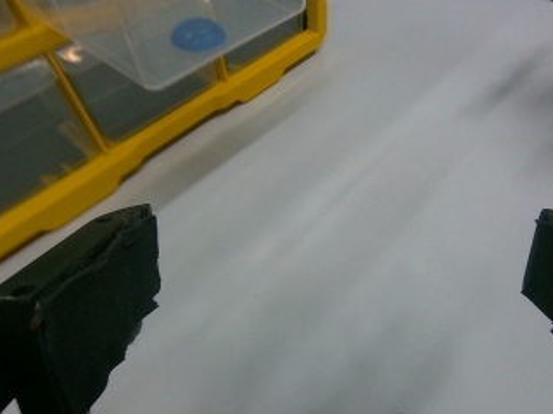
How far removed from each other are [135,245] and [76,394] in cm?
2.9

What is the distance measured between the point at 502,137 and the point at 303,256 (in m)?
0.204

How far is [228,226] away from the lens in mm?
270

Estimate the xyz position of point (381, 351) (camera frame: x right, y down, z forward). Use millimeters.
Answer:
(59, 81, 206)

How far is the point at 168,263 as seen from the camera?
0.255 meters

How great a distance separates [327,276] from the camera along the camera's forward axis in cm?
23.8

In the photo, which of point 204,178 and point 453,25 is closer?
point 204,178

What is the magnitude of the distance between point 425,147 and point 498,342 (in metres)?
0.162

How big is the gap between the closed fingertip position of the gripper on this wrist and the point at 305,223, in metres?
0.153

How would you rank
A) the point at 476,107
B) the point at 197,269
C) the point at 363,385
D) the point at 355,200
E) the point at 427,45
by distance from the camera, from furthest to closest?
the point at 427,45 → the point at 476,107 → the point at 355,200 → the point at 197,269 → the point at 363,385

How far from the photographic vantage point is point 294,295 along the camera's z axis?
0.232m

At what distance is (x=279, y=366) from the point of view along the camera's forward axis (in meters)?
0.206

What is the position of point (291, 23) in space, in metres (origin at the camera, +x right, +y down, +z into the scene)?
(0.015, -0.181, 0.368)

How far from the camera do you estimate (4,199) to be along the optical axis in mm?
257

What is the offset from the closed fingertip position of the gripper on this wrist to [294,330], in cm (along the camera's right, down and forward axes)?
(-0.8, 6.4, 10.6)

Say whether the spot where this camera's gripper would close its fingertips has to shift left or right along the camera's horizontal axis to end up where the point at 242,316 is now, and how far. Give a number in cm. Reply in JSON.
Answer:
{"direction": "left", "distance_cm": 3.8}

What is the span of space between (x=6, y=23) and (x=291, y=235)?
0.655ft

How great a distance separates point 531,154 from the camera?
289 mm

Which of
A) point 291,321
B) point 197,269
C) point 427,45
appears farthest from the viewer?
point 427,45

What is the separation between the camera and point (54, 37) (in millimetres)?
224

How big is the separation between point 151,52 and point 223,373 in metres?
0.167

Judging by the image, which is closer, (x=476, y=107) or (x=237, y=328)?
(x=237, y=328)

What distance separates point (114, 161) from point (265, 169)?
0.367ft

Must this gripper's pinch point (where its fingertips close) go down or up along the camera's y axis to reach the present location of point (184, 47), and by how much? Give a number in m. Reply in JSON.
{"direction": "up", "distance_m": 0.085}

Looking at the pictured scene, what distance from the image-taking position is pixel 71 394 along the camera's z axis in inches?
2.49

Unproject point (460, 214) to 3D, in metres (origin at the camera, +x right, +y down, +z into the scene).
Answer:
(0.132, 0.006, 0.259)

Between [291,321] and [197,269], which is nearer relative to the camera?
[291,321]
